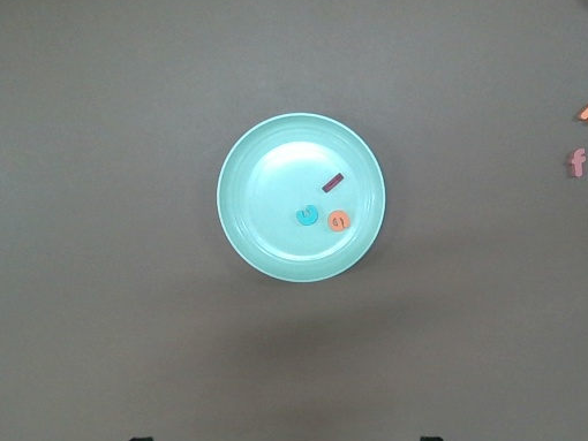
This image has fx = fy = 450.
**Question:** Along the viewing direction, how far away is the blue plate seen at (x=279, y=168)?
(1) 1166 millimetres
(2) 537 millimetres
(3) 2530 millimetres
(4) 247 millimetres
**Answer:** 2

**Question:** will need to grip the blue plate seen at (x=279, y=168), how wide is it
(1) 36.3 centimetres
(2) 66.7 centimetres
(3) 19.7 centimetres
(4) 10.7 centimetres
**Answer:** 3

